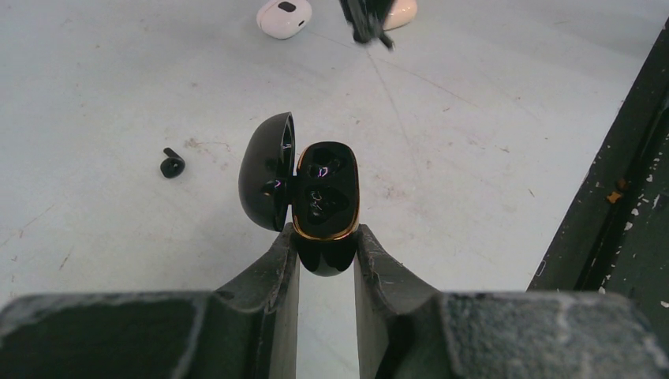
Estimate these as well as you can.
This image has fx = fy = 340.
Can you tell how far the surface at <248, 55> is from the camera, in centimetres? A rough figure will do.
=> 33
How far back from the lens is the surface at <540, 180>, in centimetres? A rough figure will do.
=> 25
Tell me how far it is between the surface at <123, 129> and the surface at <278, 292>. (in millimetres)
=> 289
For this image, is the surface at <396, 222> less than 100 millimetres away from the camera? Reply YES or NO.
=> NO.
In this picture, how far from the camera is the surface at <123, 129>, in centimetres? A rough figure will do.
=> 30
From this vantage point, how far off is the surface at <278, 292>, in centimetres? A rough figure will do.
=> 8
